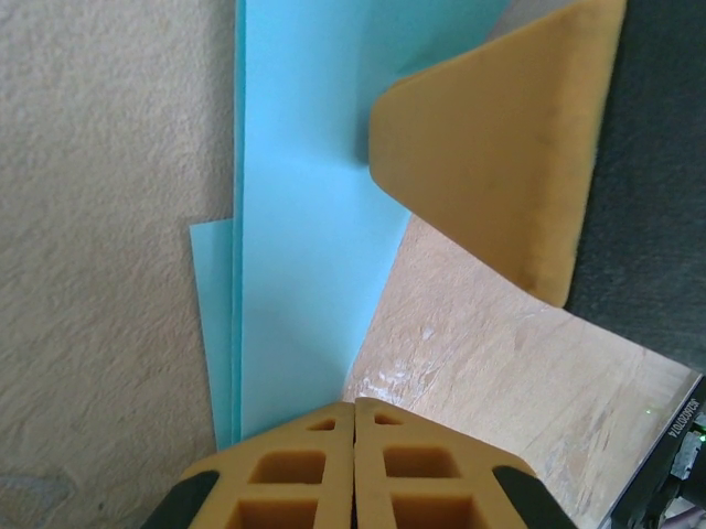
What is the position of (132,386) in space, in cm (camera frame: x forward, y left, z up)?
(6.6, 3.4, -1.9)

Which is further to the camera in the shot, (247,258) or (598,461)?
(598,461)

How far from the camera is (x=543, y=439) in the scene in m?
0.176

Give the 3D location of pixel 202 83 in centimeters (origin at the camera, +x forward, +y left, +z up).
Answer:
(6.1, 2.1, 2.5)

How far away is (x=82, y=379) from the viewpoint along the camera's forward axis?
62 millimetres

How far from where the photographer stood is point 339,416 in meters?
0.082

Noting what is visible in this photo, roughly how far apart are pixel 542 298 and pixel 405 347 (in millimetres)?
55

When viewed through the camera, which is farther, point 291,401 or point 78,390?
point 291,401

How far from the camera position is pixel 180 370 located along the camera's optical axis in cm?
7.1

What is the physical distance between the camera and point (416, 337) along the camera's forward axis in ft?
0.348

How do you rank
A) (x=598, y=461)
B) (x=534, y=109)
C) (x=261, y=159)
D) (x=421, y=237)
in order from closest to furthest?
(x=534, y=109), (x=261, y=159), (x=421, y=237), (x=598, y=461)

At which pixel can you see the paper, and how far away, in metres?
(310, 198), 0.076 metres

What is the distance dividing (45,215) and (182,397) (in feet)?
0.117

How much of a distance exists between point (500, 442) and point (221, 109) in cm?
14.4

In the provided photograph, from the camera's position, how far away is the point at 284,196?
0.073 m

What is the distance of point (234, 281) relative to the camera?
72 mm

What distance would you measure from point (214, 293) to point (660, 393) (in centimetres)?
32.3

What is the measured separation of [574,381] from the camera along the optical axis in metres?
0.180
